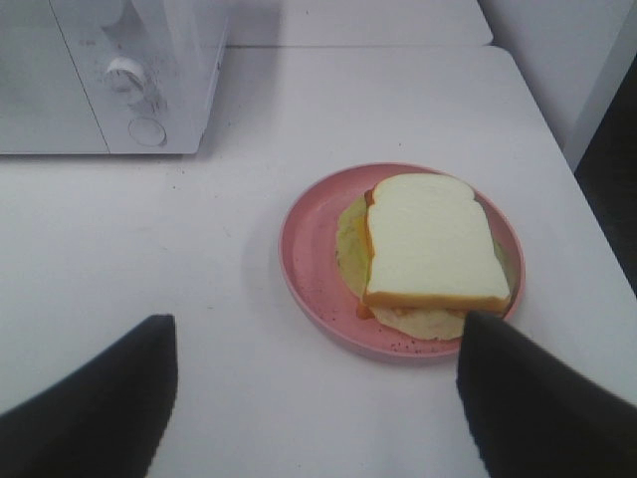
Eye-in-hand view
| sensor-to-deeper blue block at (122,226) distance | Deeper blue block not found. |
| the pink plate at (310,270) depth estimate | 0.443 metres. |
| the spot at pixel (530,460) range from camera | 0.088 metres. |
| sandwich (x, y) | (429,243) |
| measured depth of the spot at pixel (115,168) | 0.539 metres. |
